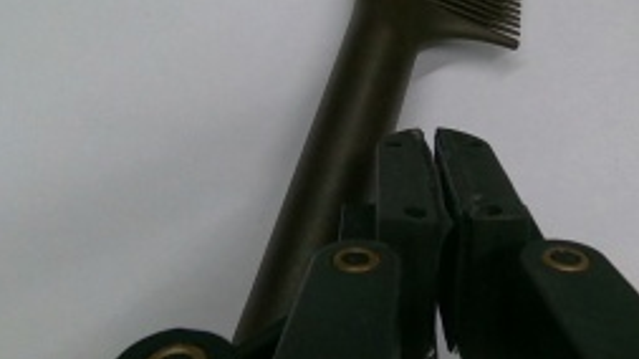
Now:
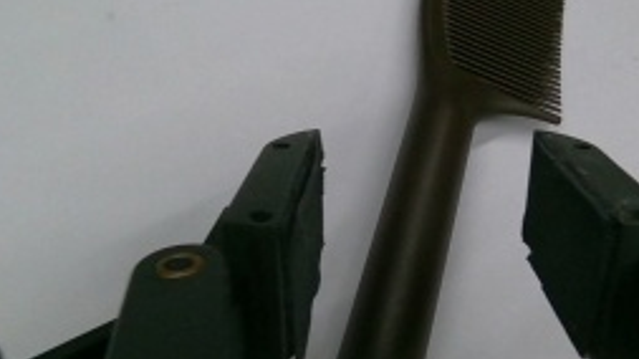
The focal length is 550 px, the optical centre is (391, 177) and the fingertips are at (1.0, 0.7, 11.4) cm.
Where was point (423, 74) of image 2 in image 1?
out of view
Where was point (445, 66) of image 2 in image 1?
out of view
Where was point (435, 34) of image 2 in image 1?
out of view
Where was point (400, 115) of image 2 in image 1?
[337, 40]
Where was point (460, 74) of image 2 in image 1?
out of view
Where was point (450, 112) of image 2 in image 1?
[389, 34]
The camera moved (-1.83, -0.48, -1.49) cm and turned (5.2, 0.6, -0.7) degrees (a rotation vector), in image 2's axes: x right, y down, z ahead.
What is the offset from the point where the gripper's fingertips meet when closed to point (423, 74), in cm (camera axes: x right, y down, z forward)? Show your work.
Match in image 1: out of view, so can't triangulate
Depth: about 16.3 cm
Right of the camera = (x - centre x) * depth / focal length = (423 - 391) * 16.3 / 550 = 0.9 cm
Down from the camera = (y - centre y) * depth / focal length = (74 - 177) * 16.3 / 550 = -3.1 cm
From the fingertips = (right, down, depth) - fingertips = (0.9, -3.1, 16.3) - (1.0, 0.7, 11.4) = (-0.1, -3.8, 4.9) cm
Between the fingers? no
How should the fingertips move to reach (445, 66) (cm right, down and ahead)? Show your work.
Match in image 1: out of view, so can't triangulate
Depth: about 16.2 cm
Right of the camera = (x - centre x) * depth / focal length = (445 - 391) * 16.2 / 550 = 1.6 cm
Down from the camera = (y - centre y) * depth / focal length = (66 - 177) * 16.2 / 550 = -3.3 cm
From the fingertips = (right, down, depth) - fingertips = (1.6, -3.3, 16.2) - (1.0, 0.7, 11.4) = (0.6, -4.0, 4.8) cm
Between the fingers? no
